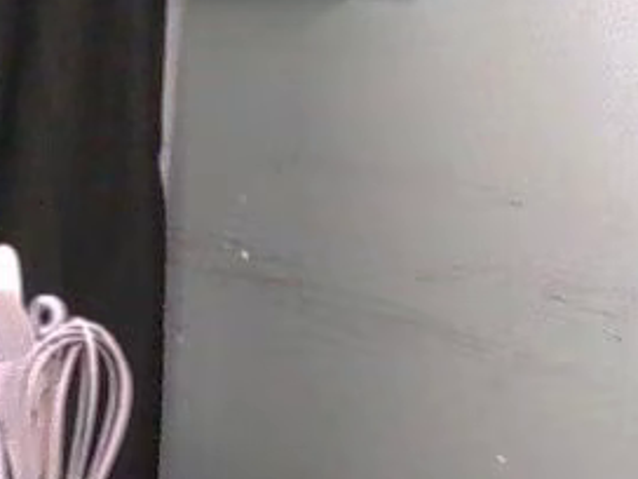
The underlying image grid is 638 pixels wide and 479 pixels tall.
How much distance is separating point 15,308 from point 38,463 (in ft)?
0.22

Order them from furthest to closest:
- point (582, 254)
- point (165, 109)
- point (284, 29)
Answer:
1. point (165, 109)
2. point (284, 29)
3. point (582, 254)

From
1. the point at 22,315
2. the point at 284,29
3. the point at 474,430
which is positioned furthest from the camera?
the point at 284,29

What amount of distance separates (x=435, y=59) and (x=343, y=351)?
301mm

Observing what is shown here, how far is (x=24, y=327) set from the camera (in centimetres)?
38.8

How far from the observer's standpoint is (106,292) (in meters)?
1.03

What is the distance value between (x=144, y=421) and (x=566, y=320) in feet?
1.71

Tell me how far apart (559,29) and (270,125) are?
315 millimetres

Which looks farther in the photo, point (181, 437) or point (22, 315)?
point (181, 437)

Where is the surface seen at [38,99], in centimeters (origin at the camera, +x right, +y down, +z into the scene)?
(-29.0, -14.3, 96.6)

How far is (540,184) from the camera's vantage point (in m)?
0.82

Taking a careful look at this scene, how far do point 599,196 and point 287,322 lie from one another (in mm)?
355

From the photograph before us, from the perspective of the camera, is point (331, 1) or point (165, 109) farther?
point (165, 109)

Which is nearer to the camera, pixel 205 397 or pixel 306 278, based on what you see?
pixel 306 278

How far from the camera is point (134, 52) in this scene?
100.1cm

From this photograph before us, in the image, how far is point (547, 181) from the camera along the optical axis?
820 mm

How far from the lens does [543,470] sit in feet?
2.73

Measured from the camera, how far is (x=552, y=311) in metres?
0.82

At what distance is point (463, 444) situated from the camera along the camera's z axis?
878mm

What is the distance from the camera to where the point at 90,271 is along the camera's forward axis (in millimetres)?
1019

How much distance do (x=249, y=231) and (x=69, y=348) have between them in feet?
2.09

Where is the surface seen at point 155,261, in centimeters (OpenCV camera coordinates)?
(-18.6, 2.7, 105.3)

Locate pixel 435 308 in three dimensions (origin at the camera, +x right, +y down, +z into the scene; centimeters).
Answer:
(11.1, 6.8, 88.7)
